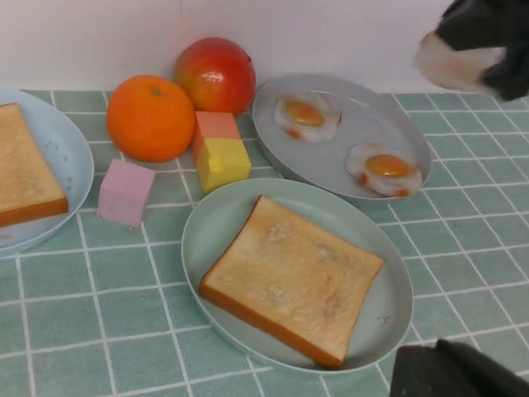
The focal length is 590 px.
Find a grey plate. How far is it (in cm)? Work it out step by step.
Location: (217, 217)
Edge pixels: (188, 219), (404, 335)
Size in the image = √((404 - 188)² + (335 - 219)²) = 245 px
True size ≈ 18.8 cm
Depth = focal length × true size / size in the image = 590 × 18.8 / 245 = 45.3 cm
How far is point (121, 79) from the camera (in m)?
0.571
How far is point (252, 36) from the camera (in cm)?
57.7
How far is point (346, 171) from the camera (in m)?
0.565
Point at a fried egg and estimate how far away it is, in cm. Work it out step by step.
Location: (382, 168)
Edge pixels: (348, 156), (421, 185)
Size in the image = √((421 - 348)² + (185 - 156)²) = 79 px
True size ≈ 7.4 cm
Depth = focal length × true size / size in the image = 590 × 7.4 / 79 = 55.3 cm
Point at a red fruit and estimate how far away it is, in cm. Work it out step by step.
Location: (215, 75)
Edge pixels: (173, 70), (255, 79)
Size in the image = √((255 - 173)² + (79 - 70)²) = 82 px
True size ≈ 7.6 cm
Depth = focal length × true size / size in the image = 590 × 7.6 / 82 = 54.7 cm
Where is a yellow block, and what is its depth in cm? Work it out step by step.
Location: (223, 165)
Edge pixels: (197, 168), (246, 152)
Size in the image = √((246 - 197)² + (168 - 152)²) = 52 px
True size ≈ 4.5 cm
Depth = focal length × true size / size in the image = 590 × 4.5 / 52 = 51.1 cm
